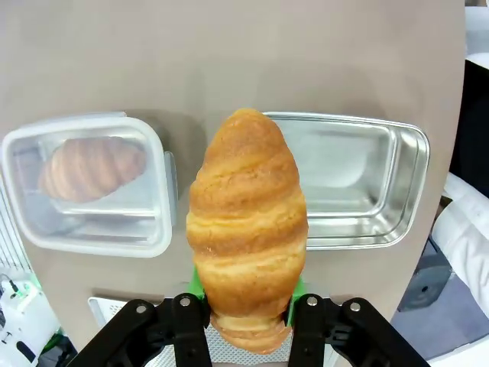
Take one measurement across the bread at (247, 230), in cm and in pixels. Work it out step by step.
Actual span ≈ 5.0 cm
Edge pixels: (187, 224), (307, 236)
Apparent span = sqrt((307 - 187)^2 + (236 - 224)^2) = 121 px
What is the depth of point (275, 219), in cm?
10.4
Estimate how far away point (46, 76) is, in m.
0.235
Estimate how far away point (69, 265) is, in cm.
33.8
